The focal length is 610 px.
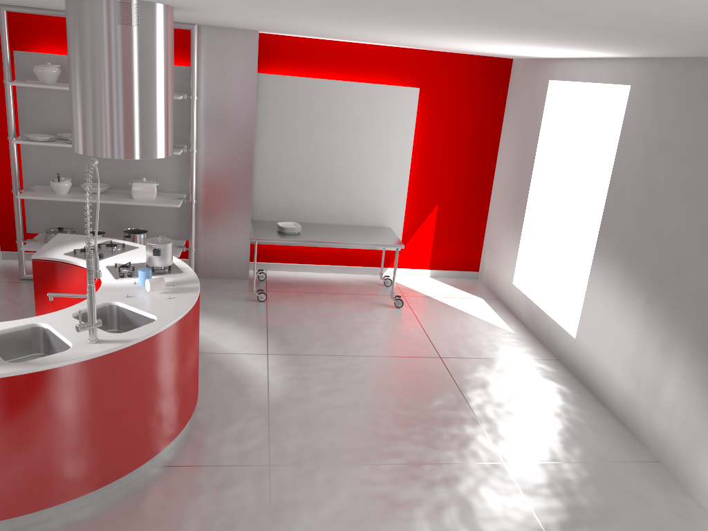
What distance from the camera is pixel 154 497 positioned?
336cm

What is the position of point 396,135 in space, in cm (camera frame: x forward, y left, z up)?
(661, -46, 141)

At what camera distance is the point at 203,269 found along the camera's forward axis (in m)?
6.71

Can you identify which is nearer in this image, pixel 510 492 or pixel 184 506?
pixel 184 506

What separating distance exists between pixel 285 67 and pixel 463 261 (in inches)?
121

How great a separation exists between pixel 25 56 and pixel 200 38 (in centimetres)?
167

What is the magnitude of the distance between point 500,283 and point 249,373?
3.32 m

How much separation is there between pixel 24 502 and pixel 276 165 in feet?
13.9

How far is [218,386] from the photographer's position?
15.0 ft

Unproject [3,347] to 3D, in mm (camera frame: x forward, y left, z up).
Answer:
(3196, 1829, -427)

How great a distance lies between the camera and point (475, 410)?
15.0 ft

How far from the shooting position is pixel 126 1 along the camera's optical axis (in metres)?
3.62

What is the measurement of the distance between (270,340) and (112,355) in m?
2.35

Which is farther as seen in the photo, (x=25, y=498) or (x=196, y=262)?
(x=196, y=262)

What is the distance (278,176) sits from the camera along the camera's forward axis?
21.6ft

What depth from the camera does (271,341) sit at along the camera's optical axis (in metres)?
5.37

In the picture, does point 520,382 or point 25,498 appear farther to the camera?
point 520,382

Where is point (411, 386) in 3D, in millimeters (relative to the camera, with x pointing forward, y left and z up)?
(4827, -455, -950)

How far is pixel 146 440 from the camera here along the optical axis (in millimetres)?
3446

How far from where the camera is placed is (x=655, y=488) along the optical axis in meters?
3.85

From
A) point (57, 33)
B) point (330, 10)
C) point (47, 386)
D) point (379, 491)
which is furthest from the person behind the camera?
point (57, 33)

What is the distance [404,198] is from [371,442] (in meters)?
3.42

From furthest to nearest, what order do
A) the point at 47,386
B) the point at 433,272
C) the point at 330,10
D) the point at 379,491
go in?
the point at 433,272, the point at 379,491, the point at 330,10, the point at 47,386
